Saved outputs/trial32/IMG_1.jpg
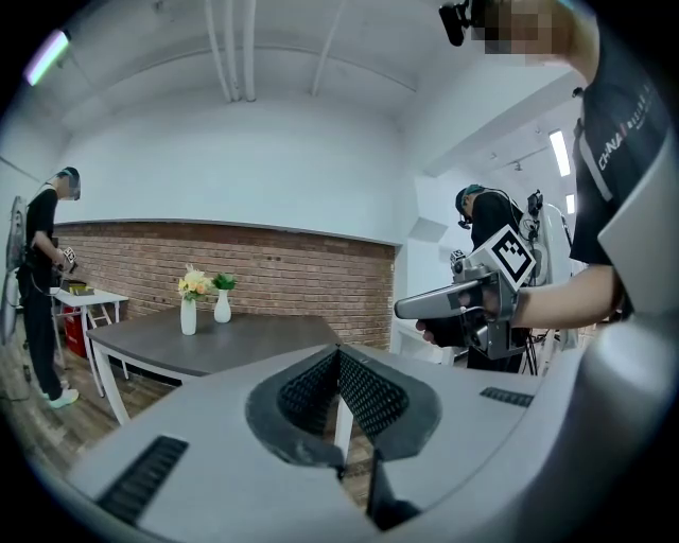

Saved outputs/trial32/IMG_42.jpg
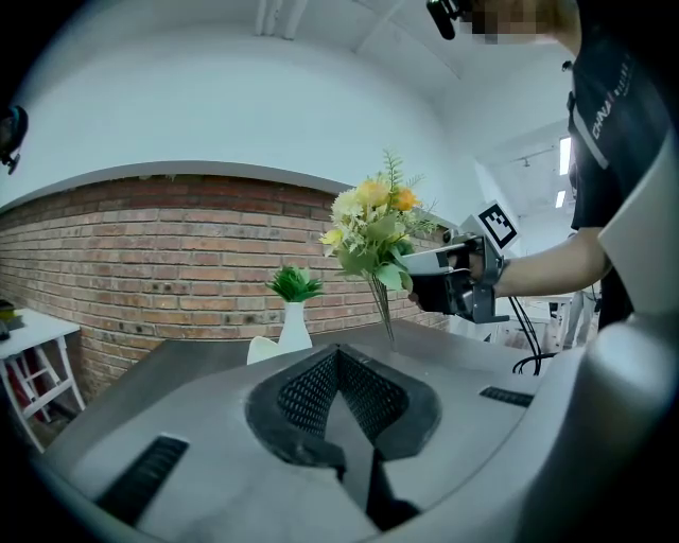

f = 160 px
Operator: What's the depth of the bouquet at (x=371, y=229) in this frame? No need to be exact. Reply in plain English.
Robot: In this image, the depth of the bouquet at (x=371, y=229) is roughly 0.17 metres.
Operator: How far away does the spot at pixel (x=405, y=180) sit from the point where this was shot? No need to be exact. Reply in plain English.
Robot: Seen from the camera, the spot at pixel (x=405, y=180) lies at a depth of 0.84 metres.
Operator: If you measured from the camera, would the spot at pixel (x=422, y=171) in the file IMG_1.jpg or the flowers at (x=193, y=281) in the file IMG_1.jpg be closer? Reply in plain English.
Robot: In the comparison between the spot at pixel (x=422, y=171) in the file IMG_1.jpg and the flowers at (x=193, y=281) in the file IMG_1.jpg, the closer to the camera is the flowers at (x=193, y=281) in the file IMG_1.jpg.
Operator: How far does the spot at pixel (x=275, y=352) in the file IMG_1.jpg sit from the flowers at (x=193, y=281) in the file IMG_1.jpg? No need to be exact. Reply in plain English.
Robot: The actual distance between the flowers at (x=193, y=281) in the file IMG_1.jpg and the spot at pixel (x=275, y=352) in the file IMG_1.jpg is close to 0.47 metres.
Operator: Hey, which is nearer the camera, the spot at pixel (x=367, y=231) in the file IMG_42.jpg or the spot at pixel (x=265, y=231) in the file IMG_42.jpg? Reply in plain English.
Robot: For the spot at pixel (x=367, y=231) in the file IMG_42.jpg versus the spot at pixel (x=265, y=231) in the file IMG_42.jpg, closer to the camera is the spot at pixel (x=367, y=231) in the file IMG_42.jpg.
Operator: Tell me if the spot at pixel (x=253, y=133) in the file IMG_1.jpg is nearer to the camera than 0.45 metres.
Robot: No.
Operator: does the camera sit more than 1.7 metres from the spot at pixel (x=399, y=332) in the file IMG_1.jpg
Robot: No.
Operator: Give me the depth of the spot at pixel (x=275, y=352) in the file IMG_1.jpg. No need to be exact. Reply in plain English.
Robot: The spot at pixel (x=275, y=352) in the file IMG_1.jpg is at a depth of 0.59 metres.
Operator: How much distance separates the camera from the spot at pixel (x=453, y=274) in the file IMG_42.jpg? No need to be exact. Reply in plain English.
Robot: The distance from the camera to the spot at pixel (x=453, y=274) in the file IMG_42.jpg is 0.18 metres.
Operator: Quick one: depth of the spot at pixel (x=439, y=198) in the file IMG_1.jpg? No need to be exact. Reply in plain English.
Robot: The estimated depth of the spot at pixel (x=439, y=198) in the file IMG_1.jpg from the camera is 1.34 metres.
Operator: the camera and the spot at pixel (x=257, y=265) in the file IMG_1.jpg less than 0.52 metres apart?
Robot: No.
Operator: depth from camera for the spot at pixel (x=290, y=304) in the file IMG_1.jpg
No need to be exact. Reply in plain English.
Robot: The estimated depth of the spot at pixel (x=290, y=304) in the file IMG_1.jpg from the camera is 1.23 metres.
